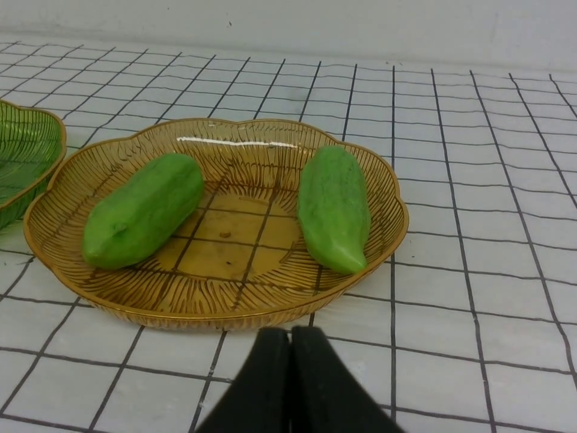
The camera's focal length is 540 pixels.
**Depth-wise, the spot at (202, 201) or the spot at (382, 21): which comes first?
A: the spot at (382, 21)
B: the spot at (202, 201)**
B

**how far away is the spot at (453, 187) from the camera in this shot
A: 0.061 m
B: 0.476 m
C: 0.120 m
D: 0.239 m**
B

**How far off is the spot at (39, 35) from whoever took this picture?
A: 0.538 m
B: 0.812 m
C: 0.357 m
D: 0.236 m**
B

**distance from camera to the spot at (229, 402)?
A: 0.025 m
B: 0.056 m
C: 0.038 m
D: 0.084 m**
D

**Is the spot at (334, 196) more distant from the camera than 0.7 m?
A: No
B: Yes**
A

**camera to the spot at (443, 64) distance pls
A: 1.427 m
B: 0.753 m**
B

